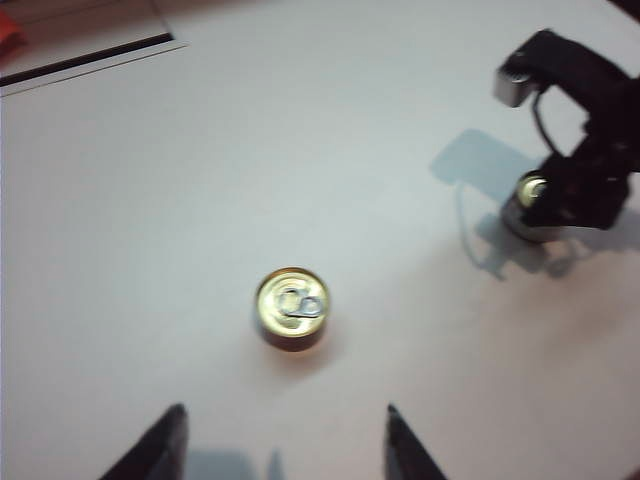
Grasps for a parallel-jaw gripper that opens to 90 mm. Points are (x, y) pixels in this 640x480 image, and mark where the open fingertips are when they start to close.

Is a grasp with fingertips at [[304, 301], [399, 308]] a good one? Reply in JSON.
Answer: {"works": false, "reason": "finger_hits_object"}

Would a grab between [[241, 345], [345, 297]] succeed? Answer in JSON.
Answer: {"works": true}

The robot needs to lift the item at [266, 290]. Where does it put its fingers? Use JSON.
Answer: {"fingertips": [[243, 316], [340, 314]]}

